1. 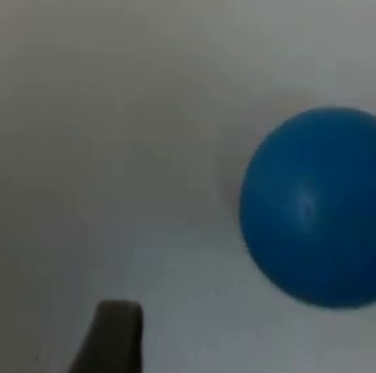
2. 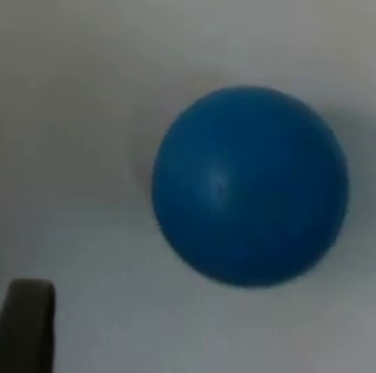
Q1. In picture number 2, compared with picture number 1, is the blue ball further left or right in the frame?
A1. left

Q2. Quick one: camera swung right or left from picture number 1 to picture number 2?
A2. right

